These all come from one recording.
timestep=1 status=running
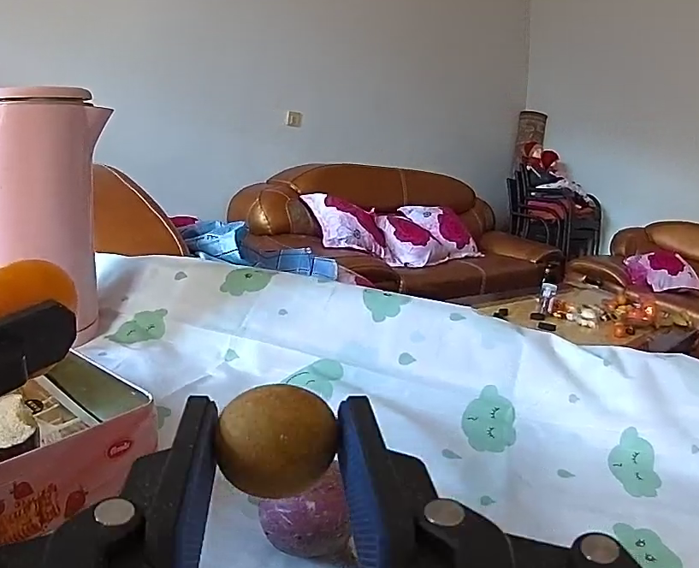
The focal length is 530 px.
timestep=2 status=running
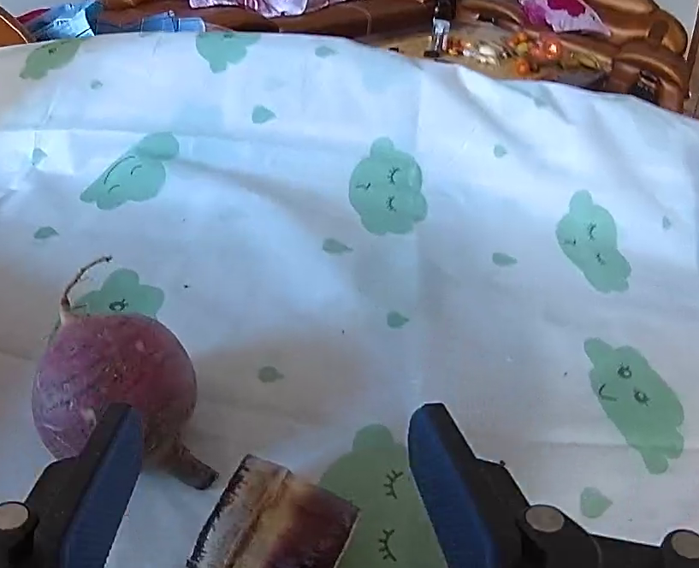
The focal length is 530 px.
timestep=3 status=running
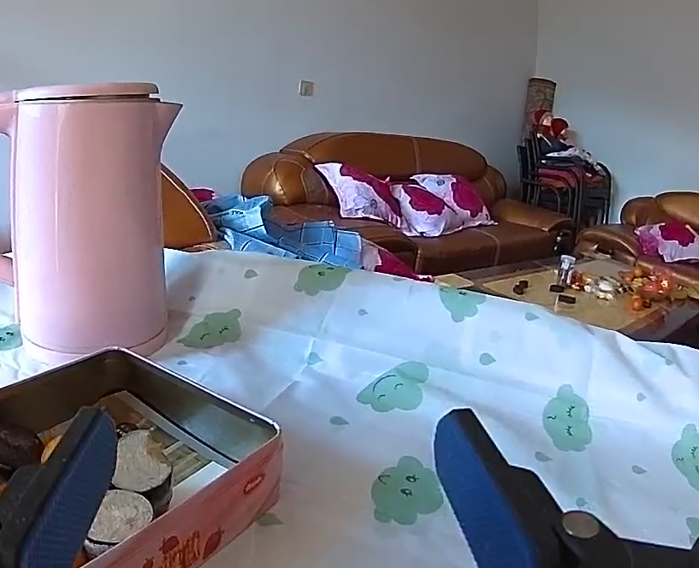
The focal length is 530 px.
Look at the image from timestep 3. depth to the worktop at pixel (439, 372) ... 43.0 centimetres
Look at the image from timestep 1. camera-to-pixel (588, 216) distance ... 390.1 centimetres
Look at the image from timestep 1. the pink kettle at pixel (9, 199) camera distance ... 36.0 centimetres
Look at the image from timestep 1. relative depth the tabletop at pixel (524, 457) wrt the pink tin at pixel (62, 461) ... 13.2 centimetres
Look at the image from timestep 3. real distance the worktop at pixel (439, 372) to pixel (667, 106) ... 427.1 centimetres
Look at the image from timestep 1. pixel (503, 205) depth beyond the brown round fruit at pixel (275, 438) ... 436.1 centimetres
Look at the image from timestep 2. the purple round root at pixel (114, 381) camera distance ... 12.4 centimetres
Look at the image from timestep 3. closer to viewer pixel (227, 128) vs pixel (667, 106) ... pixel (227, 128)
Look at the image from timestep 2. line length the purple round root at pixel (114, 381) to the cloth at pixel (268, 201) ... 15.8 centimetres
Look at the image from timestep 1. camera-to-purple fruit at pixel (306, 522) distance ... 21.2 centimetres
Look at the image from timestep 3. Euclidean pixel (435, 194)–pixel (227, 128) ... 122.6 centimetres
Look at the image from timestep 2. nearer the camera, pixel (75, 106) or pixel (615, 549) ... pixel (615, 549)
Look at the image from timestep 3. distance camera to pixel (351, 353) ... 44.7 centimetres
